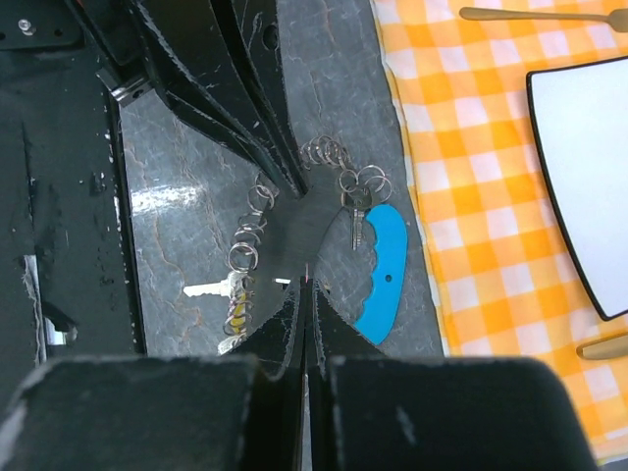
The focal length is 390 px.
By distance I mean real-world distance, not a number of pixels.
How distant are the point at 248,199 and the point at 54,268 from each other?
0.151 meters

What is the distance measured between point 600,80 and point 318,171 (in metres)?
0.264

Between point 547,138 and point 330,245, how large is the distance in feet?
0.679

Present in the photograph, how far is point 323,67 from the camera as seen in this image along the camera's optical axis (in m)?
0.326

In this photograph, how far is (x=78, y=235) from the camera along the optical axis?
0.285m

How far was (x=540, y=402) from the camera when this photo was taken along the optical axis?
0.032m

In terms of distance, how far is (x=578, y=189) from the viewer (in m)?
0.324

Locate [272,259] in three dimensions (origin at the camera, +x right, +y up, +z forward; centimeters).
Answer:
(-3.1, -1.8, 30.1)

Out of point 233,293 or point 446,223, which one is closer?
point 233,293

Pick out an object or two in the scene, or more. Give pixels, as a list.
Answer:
- short chain [329, 155]

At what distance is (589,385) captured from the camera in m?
0.317

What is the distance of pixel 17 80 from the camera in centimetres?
29.1

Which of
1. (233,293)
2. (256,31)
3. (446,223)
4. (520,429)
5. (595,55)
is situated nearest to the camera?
(520,429)

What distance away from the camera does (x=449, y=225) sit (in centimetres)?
31.6

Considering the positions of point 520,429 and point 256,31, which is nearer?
point 520,429

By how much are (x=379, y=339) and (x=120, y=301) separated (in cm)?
19.8

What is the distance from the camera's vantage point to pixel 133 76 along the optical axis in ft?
0.576

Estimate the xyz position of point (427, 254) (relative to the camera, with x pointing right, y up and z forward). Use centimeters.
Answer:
(9.4, -1.5, 31.2)
